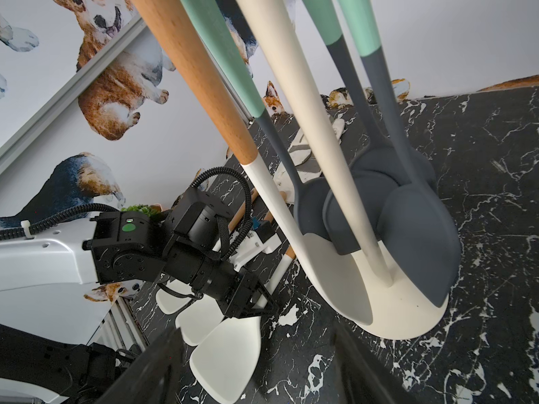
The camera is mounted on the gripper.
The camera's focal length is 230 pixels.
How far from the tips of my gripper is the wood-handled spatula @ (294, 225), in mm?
~103 mm.
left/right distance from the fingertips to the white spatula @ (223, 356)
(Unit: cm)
Left 5.7 cm.
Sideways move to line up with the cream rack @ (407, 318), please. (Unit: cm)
Right 19.1 cm.
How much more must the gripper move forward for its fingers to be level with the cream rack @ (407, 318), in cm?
~14.2 cm.
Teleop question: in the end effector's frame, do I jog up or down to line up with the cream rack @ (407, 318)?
Down.
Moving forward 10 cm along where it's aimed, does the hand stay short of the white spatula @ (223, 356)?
Yep.
